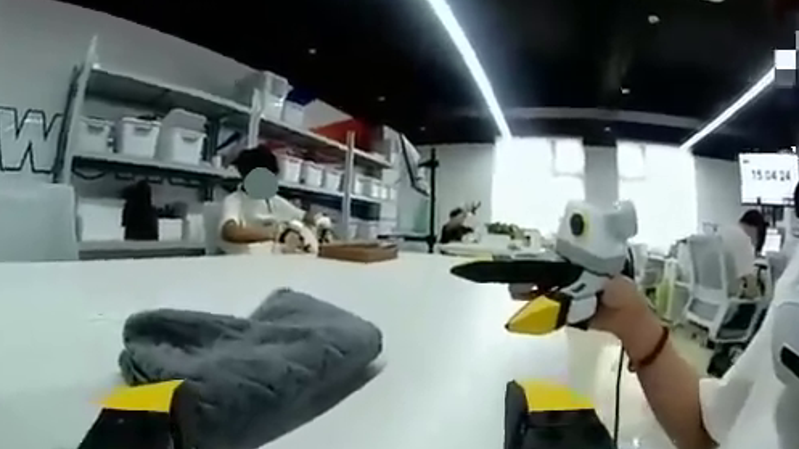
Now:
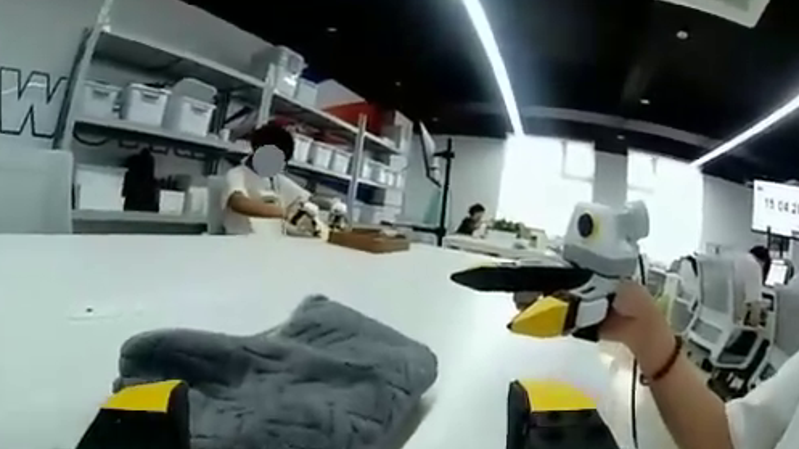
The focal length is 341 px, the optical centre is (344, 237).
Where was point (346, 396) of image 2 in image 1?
[288, 350]
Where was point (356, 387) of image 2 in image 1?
[296, 343]
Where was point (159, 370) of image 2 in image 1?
[152, 337]
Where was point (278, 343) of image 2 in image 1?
[244, 318]
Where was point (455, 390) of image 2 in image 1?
[408, 362]
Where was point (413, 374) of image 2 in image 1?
[351, 338]
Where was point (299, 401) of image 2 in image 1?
[250, 350]
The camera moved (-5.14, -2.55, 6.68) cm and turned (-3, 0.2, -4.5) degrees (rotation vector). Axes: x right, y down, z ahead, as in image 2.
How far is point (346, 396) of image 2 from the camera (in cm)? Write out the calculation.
Same point in image 1: (288, 350)
Lens distortion: too large to triangulate
Estimated depth ≈ 18.8 cm
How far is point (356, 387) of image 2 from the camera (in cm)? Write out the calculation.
Same point in image 1: (296, 343)
Lens distortion: too large to triangulate
Estimated depth ≈ 20.0 cm
